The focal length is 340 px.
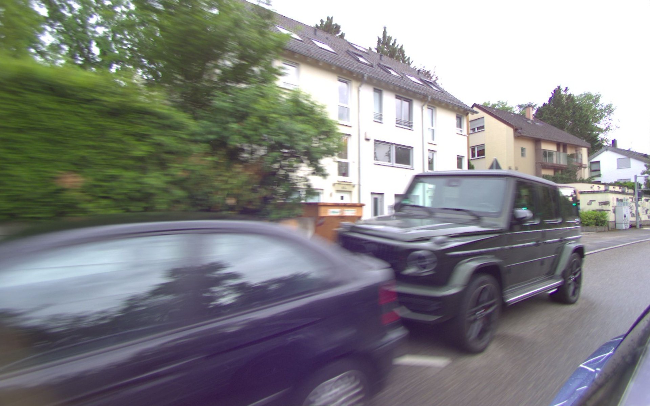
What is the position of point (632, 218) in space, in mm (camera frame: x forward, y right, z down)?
(21503, 19941, 1194)

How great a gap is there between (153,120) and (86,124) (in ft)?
3.11

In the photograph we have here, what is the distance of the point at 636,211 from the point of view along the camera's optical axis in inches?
907

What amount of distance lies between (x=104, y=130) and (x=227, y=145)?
275cm

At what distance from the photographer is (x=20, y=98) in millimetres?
4491

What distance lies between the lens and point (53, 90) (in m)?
4.74

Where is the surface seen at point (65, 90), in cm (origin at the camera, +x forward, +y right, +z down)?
(489, -372, -153)

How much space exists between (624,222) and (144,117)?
89.5ft

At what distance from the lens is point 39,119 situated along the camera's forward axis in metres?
4.60

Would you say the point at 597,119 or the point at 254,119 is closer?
the point at 254,119

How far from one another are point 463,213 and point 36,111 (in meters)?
5.88

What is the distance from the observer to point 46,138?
4.68m

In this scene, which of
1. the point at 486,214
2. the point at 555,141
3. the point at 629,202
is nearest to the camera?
the point at 486,214

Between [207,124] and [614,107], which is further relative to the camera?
[614,107]

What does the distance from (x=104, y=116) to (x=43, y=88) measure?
2.52ft

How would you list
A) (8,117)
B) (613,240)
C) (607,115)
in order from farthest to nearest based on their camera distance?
1. (607,115)
2. (613,240)
3. (8,117)

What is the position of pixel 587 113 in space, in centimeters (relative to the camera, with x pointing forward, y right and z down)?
(6369, 5062, -1568)

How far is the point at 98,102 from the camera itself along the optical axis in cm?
507

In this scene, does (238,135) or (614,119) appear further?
(614,119)

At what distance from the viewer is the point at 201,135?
708cm

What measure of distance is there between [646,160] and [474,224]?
55369mm

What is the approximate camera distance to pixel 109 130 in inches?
202

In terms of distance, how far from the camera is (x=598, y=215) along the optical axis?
66.2ft
